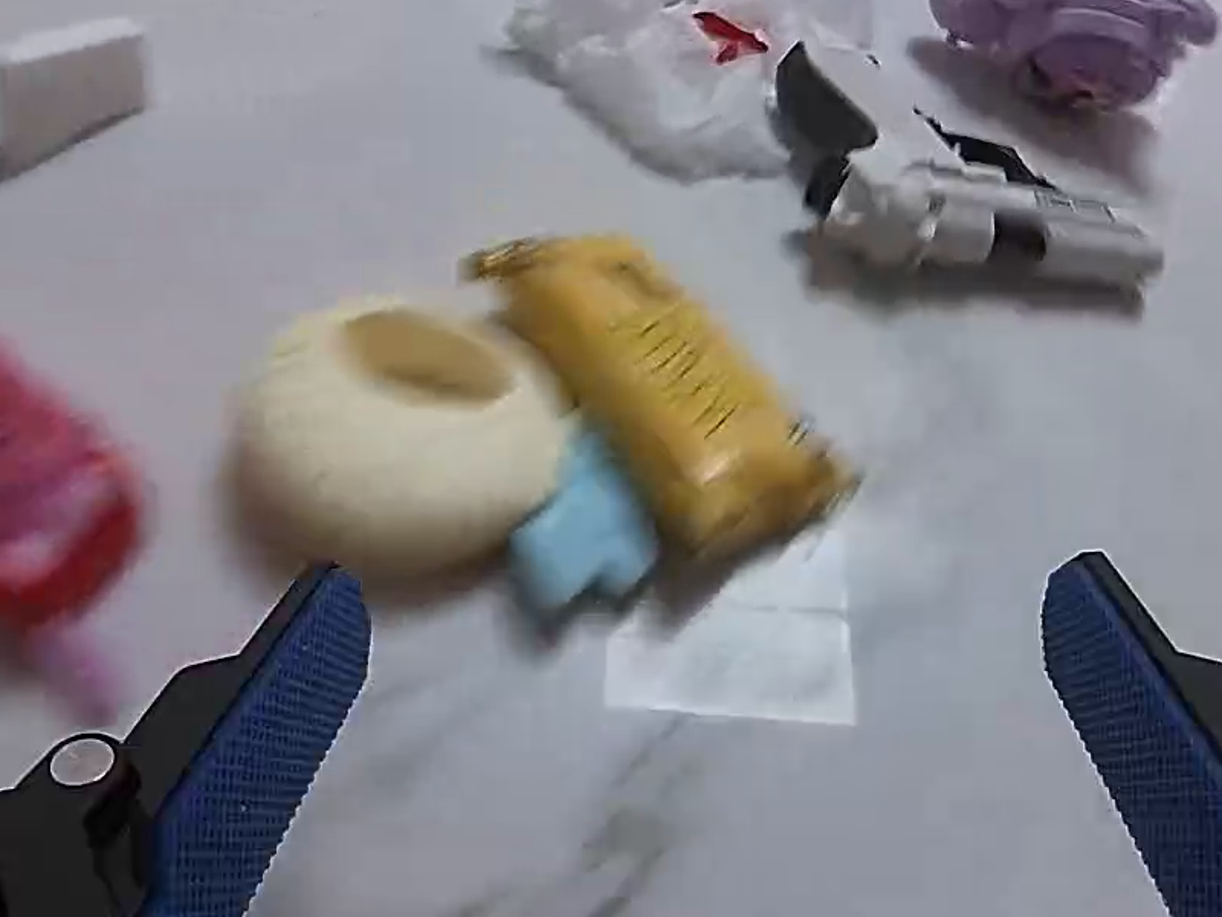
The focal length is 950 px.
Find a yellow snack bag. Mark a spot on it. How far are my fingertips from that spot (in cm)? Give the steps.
Where the fingertips would meet: at (707, 581), depth: about 13.1 cm
Yellow snack bag: at (707, 439), depth: about 17.7 cm
Ahead = object depth - fingertip depth = 17.7 - 13.1 = 4.6 cm
Right of the fingertips: about 0.0 cm
Down from the fingertips: about -1.5 cm
Total distance = sqrt(ahead^2 + right^2 + down^2) = sqrt(4.6^2 + 0.0^2 + (-1.5)^2) = 4.8 cm
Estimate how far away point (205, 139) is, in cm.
23.4
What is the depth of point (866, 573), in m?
0.189
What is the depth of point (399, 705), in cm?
14.8
